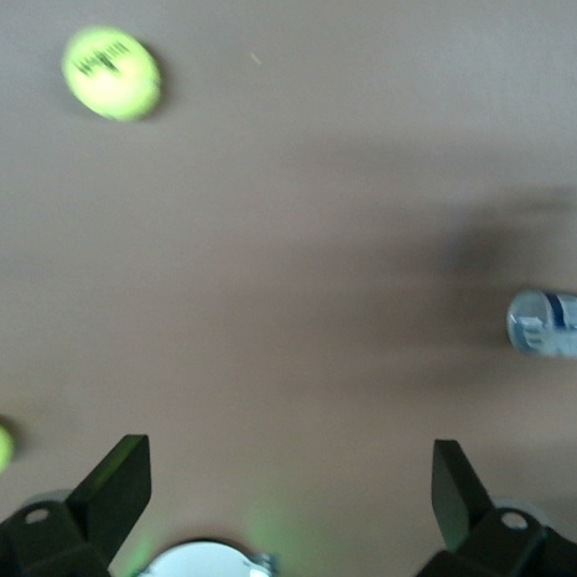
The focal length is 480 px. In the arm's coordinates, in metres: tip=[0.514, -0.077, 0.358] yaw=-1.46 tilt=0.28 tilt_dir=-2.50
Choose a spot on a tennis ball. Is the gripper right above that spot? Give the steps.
Tennis ball: pixel (110, 72)
Spot straight below the gripper: (259, 234)
Error right in the image ~ -0.109 m
Error up in the image ~ 0.152 m
Image right, in the arm's axes = (cos(yaw), sin(yaw)) = (cos(-1.46), sin(-1.46)) = (0.111, -0.994)
Image up, in the arm's axes = (-sin(yaw), cos(yaw)) = (0.994, 0.111)
Move = error right * image right + error up * image up = -0.109 * (0.111, -0.994) + 0.152 * (0.994, 0.111) = (0.139, 0.125) m
Goal = tip + move = (0.514, -0.077) + (0.139, 0.125) = (0.653, 0.048) m
Length of the move = sqrt(0.139**2 + 0.125**2) = 0.187 m
Lined up (within 0.02 m)? 0.187 >= 0.02, so no
